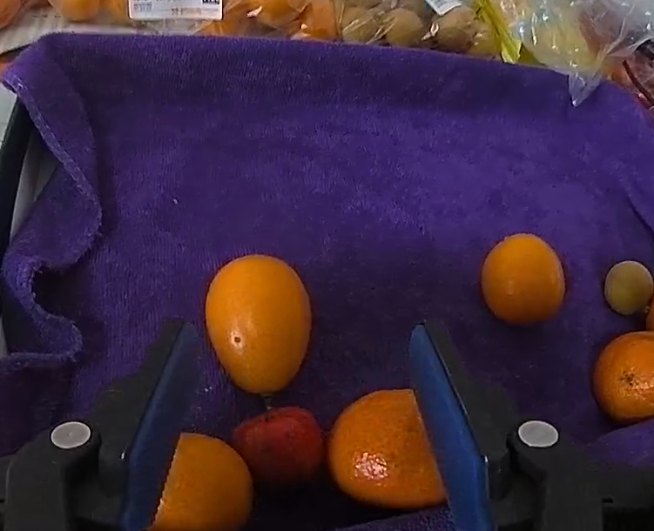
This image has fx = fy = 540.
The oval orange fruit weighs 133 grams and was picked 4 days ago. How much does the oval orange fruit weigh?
The oval orange fruit weighs 133 grams.
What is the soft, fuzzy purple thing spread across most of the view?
A towel
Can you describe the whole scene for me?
Several round and oval fruits, mostly orange with one red and one small brownish one, rest on a purple towel. The two blue-lined jaws of a gripper reach in from the bottom. Behind the towel are more items in clear plastic bags.
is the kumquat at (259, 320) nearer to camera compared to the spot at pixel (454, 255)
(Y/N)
Y.
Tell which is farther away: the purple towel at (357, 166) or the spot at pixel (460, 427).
The purple towel at (357, 166).
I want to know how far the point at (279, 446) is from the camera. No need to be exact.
Around 137 millimetres.
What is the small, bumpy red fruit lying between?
Two orange fruits
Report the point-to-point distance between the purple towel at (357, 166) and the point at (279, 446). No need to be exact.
Around 140 millimetres.
